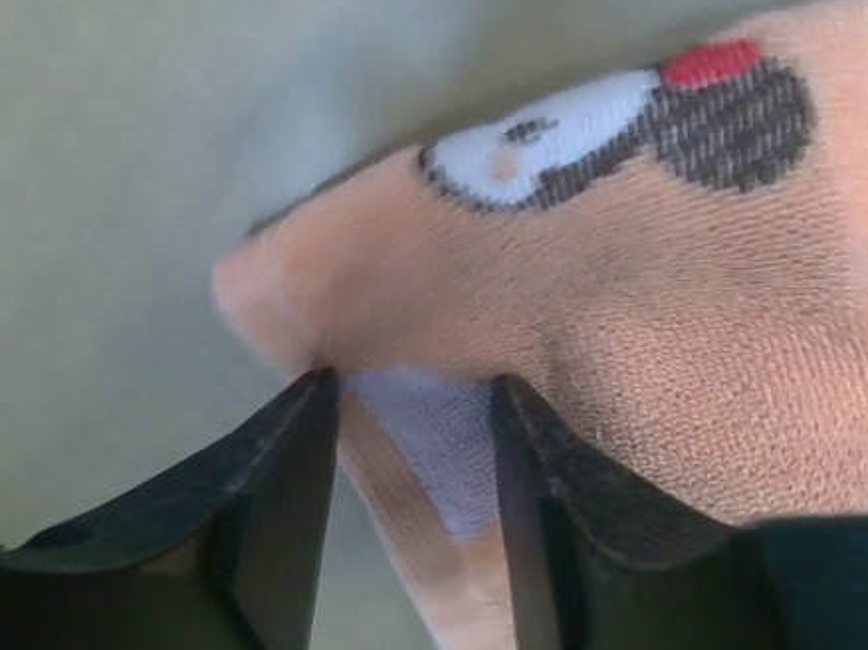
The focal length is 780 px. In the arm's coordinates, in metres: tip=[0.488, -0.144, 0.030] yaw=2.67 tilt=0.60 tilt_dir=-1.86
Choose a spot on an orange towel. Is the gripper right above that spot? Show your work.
Orange towel: pixel (795, 314)
Going straight down, the gripper lands at: (415, 380)
Gap right in the image ~ 0.069 m
Gap up in the image ~ 0.016 m
Image right, in the arm's axes = (cos(yaw), sin(yaw)) = (cos(2.67), sin(2.67)) = (-0.891, 0.454)
Image up, in the arm's axes = (-sin(yaw), cos(yaw)) = (-0.454, -0.891)
Move = gap right * image right + gap up * image up = 0.069 * (-0.891, 0.454) + 0.016 * (-0.454, -0.891) = (-0.069, 0.017) m
Target = tip + move = (0.488, -0.144) + (-0.069, 0.017) = (0.419, -0.127) m
Distance to move = sqrt((-0.069)**2 + 0.017**2) = 0.071 m
Lined up (within 0.02 m)? 0.071 >= 0.02, so no
